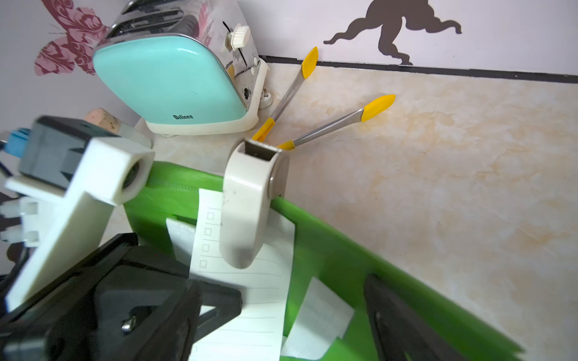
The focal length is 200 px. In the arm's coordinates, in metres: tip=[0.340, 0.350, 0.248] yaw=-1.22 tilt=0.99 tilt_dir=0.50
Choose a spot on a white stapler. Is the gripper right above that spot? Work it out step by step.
White stapler: at (247, 212)
Where the gripper would land: (297, 292)
Offset right in the image ≈ -0.019 m
Offset up in the image ≈ 0.036 m
Image right, in the arm's axes = (cos(yaw), sin(yaw)) = (cos(-1.22), sin(-1.22)) = (0.344, -0.939)
Image up, in the arm's axes = (-sin(yaw), cos(yaw)) = (0.939, 0.344)
Move = offset right × image right + offset up × image up = -0.019 × (0.344, -0.939) + 0.036 × (0.939, 0.344) = (0.027, 0.030) m
Goal = tip + move = (0.340, 0.350) + (0.027, 0.030) = (0.367, 0.380) m
Distance to move = √(0.027² + 0.030²) = 0.040 m
Lined up (within 0.02 m)? 0.040 ≥ 0.02, so no
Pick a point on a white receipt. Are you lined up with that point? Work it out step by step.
White receipt: at (250, 297)
Where the gripper would land: (297, 292)
Offset right in the image ≈ -0.034 m
Offset up in the image ≈ -0.002 m
Image right, in the arm's axes = (cos(yaw), sin(yaw)) = (cos(-1.22), sin(-1.22)) = (0.344, -0.939)
Image up, in the arm's axes = (-sin(yaw), cos(yaw)) = (0.939, 0.344)
Move = offset right × image right + offset up × image up = -0.034 × (0.344, -0.939) + (-0.002) × (0.939, 0.344) = (-0.014, 0.031) m
Goal = tip + move = (0.340, 0.350) + (-0.014, 0.031) = (0.326, 0.381) m
Distance to move = √((-0.014)² + 0.031²) = 0.034 m
Lined up (within 0.02 m)? 0.034 ≥ 0.02, so no
